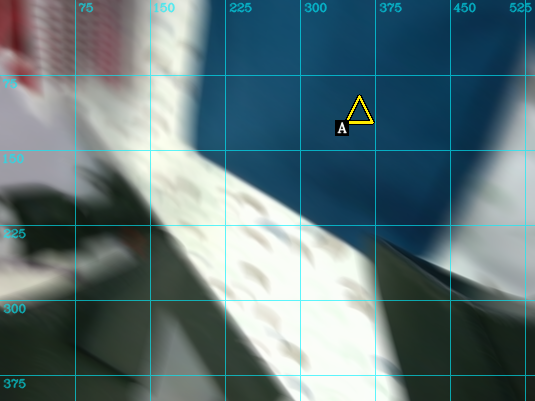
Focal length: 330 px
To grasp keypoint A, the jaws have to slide right.
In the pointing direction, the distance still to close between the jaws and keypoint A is 7.6 centimeters.
